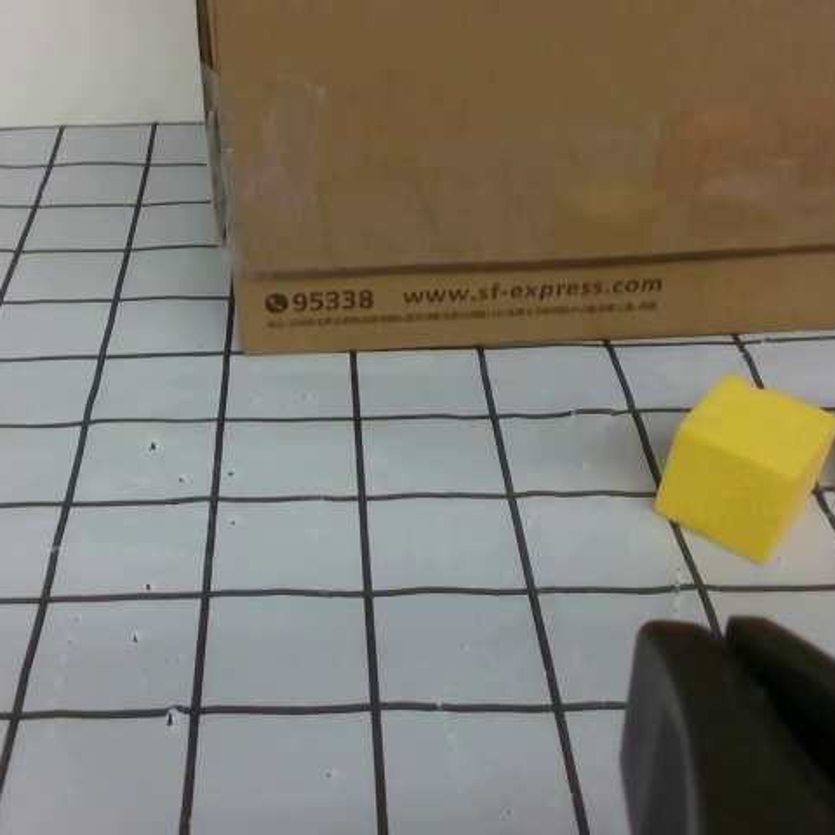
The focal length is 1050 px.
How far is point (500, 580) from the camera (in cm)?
32.4
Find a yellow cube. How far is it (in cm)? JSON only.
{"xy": [747, 472], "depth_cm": 31.0}
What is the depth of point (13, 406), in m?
0.396
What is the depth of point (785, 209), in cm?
37.3
